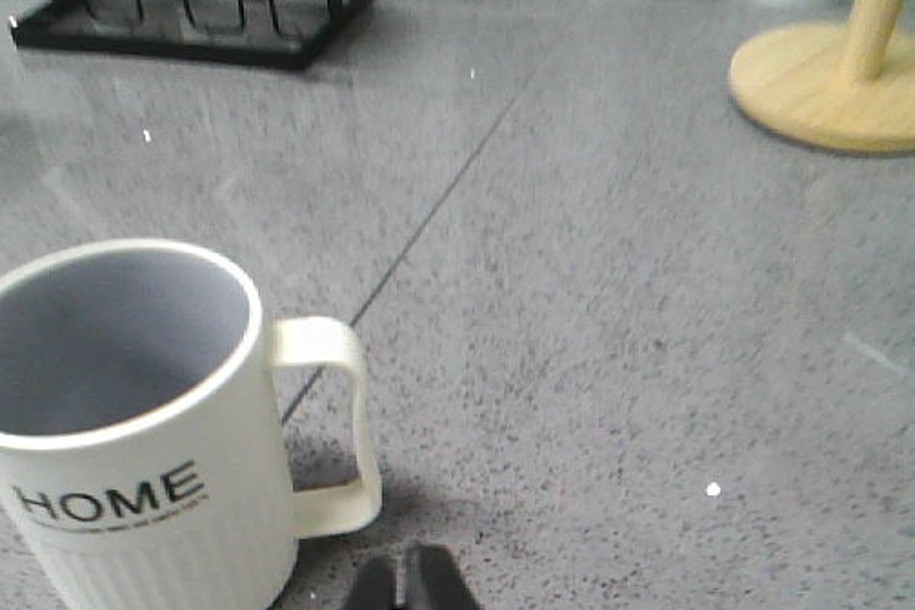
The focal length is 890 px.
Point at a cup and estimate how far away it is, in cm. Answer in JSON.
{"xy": [100, 379], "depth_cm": 26.6}
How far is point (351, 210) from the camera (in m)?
0.446
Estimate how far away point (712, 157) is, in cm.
46.0
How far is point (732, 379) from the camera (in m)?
0.339
